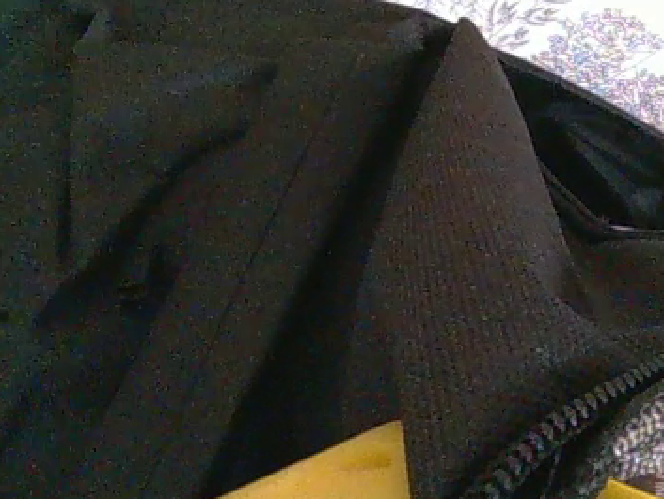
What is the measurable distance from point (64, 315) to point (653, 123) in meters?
0.34

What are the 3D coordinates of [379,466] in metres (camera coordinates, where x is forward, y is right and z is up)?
(0.082, 0.005, -0.023)

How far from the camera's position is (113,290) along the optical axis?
0.33 metres

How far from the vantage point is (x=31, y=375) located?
12.30 inches

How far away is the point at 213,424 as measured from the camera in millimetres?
268

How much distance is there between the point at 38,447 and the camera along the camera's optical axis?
12.07 inches

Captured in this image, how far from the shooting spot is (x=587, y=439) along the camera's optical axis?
72 millimetres

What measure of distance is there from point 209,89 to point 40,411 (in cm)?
15.2

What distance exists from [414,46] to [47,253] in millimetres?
181

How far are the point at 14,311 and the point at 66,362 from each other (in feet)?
0.10

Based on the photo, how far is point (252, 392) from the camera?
275mm

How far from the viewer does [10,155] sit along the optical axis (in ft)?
1.14

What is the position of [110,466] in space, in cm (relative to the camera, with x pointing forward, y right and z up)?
(26.9, -7.5, -7.4)

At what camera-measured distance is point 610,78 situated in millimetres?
430

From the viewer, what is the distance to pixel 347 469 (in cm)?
8.0

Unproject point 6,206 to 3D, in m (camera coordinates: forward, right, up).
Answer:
(0.340, -0.142, 0.020)
